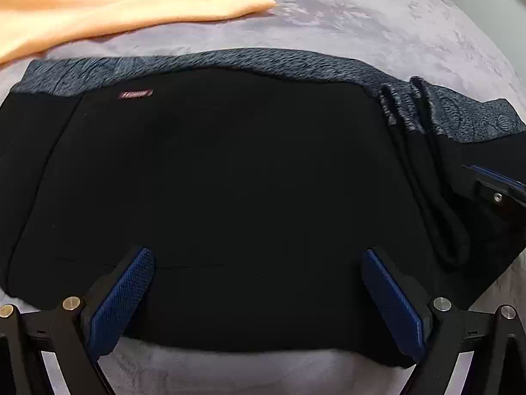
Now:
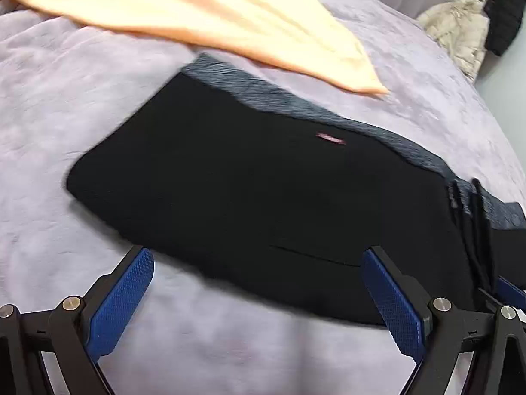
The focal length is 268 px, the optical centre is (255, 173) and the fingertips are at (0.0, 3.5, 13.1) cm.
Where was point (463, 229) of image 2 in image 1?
[411, 155]
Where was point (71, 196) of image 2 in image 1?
out of view
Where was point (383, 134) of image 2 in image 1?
[232, 55]
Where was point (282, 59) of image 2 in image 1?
[126, 21]
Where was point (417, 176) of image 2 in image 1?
[312, 94]
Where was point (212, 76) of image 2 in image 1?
[35, 80]
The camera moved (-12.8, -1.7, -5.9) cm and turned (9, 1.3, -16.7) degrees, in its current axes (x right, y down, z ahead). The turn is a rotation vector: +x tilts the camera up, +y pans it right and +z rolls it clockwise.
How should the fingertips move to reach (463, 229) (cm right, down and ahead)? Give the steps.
Same point in image 1: (411, 155)
Lens distortion: too large to triangulate
Depth ≈ 22.6 cm
Right of the camera ≈ 23.2 cm
Down from the camera ≈ 6.3 cm
From the fingertips = (right, down, depth) - fingertips = (23.2, 6.3, 22.6) - (0.0, 3.5, 13.1) = (23.2, 2.8, 9.5) cm
Between the fingers? no
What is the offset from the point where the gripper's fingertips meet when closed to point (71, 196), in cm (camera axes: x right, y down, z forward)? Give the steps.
Same point in image 1: out of view, so can't triangulate
Depth ≈ 14.3 cm
Right of the camera ≈ -11.9 cm
Down from the camera ≈ 1.5 cm
From the fingertips = (right, down, depth) - fingertips = (-11.9, 1.5, 14.3) - (0.0, 3.5, 13.1) = (-11.9, -2.0, 1.2) cm
Between the fingers? no
